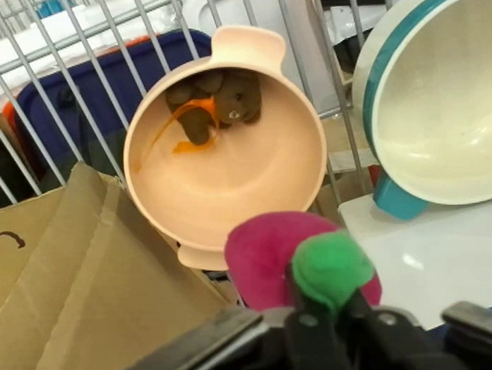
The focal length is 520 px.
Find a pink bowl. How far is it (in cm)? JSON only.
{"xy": [240, 182], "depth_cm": 35.6}
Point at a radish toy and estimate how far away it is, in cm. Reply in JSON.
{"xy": [277, 257], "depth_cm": 17.8}
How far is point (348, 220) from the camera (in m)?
0.363
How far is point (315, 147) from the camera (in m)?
0.307
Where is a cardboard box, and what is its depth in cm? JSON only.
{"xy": [83, 317], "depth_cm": 26.4}
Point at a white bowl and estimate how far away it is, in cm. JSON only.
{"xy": [487, 91], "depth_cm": 33.4}
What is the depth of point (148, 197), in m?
0.318
